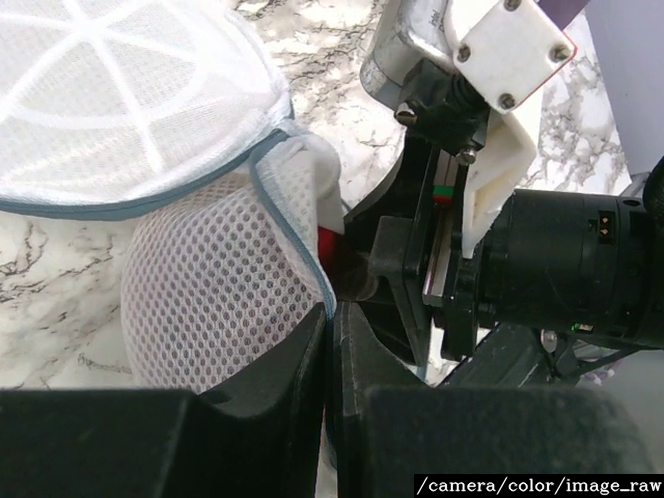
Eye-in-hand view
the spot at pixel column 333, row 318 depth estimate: 13 centimeters
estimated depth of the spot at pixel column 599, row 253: 15 centimeters
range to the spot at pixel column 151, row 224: 19 centimeters
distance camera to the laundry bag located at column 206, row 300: 17 centimeters
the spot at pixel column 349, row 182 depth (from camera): 32 centimeters
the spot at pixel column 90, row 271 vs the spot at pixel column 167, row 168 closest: the spot at pixel column 167, row 168
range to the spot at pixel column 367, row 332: 11 centimeters
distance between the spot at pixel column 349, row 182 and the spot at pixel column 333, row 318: 20 centimeters
